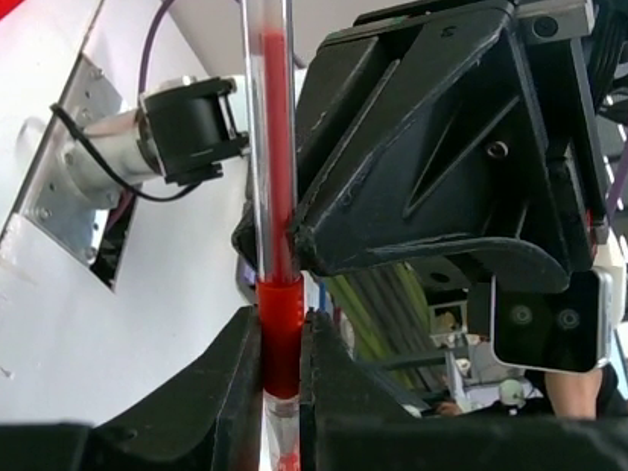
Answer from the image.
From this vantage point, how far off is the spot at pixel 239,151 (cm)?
49.3 cm.
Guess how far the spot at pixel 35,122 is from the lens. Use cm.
52.0 cm.
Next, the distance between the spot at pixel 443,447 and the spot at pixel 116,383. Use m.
0.562 m.
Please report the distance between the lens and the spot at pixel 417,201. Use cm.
14.5 cm.
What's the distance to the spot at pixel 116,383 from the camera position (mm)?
546 mm.
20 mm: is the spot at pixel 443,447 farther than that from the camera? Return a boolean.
True
